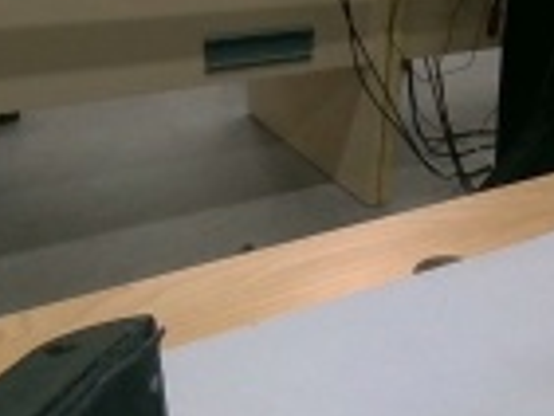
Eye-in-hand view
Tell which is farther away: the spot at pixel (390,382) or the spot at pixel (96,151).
spot at pixel (96,151)

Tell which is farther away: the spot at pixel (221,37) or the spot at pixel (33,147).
spot at pixel (33,147)

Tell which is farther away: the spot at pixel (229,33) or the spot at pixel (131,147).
spot at pixel (131,147)

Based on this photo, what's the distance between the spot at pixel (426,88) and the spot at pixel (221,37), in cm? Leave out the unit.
54

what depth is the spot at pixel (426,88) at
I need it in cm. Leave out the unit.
192

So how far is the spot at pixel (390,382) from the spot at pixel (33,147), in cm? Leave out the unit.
179

